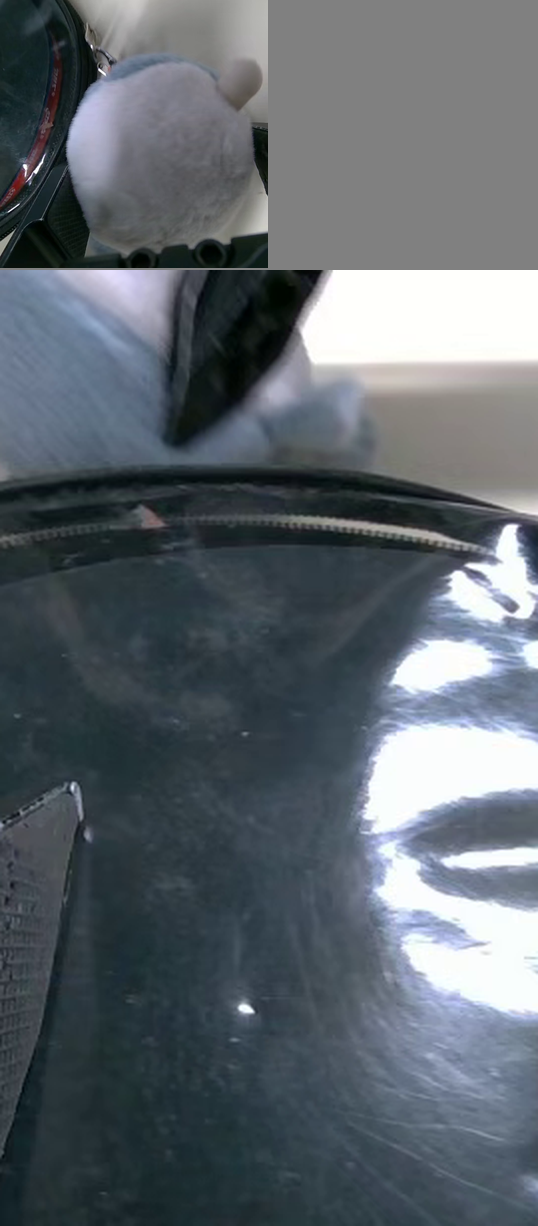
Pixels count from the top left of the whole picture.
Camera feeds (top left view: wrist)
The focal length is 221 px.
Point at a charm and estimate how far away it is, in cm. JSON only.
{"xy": [165, 150], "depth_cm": 6.6}
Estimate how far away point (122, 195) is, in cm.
6.7
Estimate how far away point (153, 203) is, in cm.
6.7
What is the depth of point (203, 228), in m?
0.072
